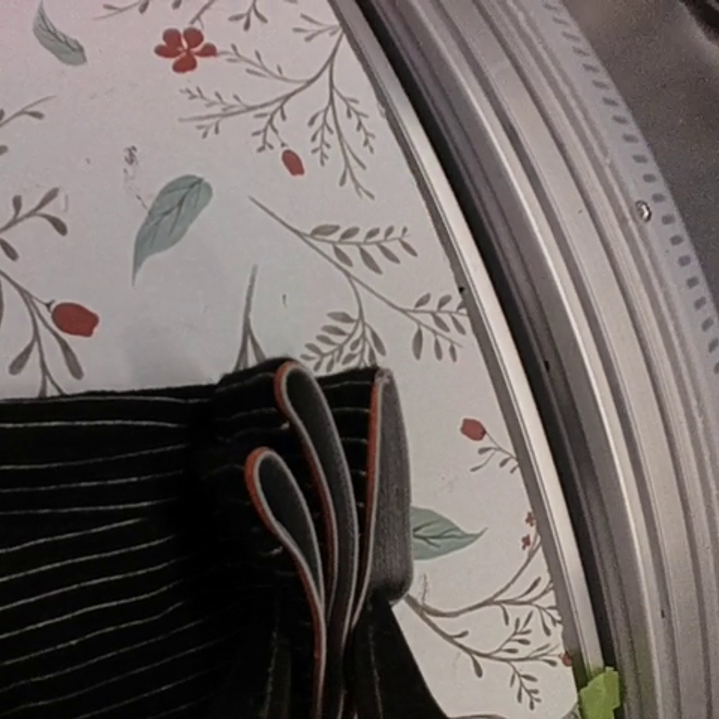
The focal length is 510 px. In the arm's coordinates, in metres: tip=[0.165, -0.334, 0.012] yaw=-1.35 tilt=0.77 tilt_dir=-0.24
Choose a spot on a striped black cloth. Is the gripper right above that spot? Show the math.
Striped black cloth: pixel (62, 557)
Going straight down, the gripper lands at: (324, 610)
Offset right in the image ≈ -0.051 m
Offset up in the image ≈ 0.009 m
Image right, in the arm's axes = (cos(yaw), sin(yaw)) = (cos(-1.35), sin(-1.35)) = (0.219, -0.976)
Image up, in the arm's axes = (-sin(yaw), cos(yaw)) = (0.976, 0.219)
Move = offset right × image right + offset up × image up = -0.051 × (0.219, -0.976) + 0.009 × (0.976, 0.219) = (-0.002, 0.052) m
Target = tip + move = (0.165, -0.334) + (-0.002, 0.052) = (0.163, -0.282) m
Length of the move = √((-0.002)² + 0.052²) = 0.052 m
Lined up (within 0.02 m)? 0.052 ≥ 0.02, so no
